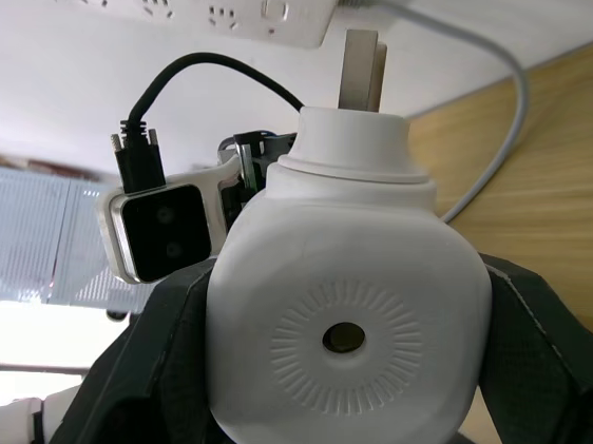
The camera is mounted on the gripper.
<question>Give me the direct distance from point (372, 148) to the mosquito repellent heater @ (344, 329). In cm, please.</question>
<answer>About 3.7 centimeters</answer>
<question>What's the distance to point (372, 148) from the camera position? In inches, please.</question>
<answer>About 3.2 inches</answer>
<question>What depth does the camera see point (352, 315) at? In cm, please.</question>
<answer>About 8.0 centimeters</answer>
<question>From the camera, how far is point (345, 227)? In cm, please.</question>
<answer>About 7.5 centimeters</answer>
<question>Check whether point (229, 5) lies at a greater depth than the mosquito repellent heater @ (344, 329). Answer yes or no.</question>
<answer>Yes</answer>
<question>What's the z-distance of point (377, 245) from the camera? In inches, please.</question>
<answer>About 3.0 inches</answer>
